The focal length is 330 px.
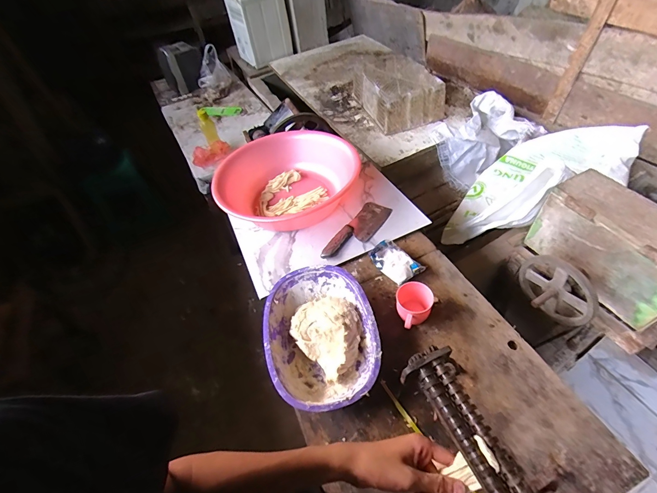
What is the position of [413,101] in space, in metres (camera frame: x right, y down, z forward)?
(0.411, -0.701, 1.571)

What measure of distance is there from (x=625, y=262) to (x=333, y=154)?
32.21 inches

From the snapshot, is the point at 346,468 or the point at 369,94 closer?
the point at 346,468

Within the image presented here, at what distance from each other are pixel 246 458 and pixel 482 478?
0.886 ft

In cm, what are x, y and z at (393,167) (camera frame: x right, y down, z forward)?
(29.3, -36.0, 148.8)

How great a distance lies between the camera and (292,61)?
2.44 meters

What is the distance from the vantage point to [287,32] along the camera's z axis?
7.806 ft

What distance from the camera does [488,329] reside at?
69.3cm

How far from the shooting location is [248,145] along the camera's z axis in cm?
107.2

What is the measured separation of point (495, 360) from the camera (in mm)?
644

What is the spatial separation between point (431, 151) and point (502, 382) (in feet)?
3.86

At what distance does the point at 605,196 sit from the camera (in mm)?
806

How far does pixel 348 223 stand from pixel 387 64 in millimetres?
1358

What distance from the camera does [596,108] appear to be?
140.1 centimetres

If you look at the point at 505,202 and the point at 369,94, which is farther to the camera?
the point at 369,94

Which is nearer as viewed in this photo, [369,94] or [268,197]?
[268,197]

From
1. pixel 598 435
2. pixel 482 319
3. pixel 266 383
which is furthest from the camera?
pixel 266 383

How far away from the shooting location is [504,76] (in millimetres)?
1688

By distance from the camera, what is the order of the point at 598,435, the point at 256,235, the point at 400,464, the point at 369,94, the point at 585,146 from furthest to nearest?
the point at 369,94, the point at 585,146, the point at 256,235, the point at 598,435, the point at 400,464

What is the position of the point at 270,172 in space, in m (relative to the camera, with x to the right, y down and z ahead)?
(-0.188, -0.242, 1.074)

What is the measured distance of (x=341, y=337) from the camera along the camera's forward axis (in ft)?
2.14

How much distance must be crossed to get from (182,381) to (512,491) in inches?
60.61

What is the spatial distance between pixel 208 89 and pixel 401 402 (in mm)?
2260
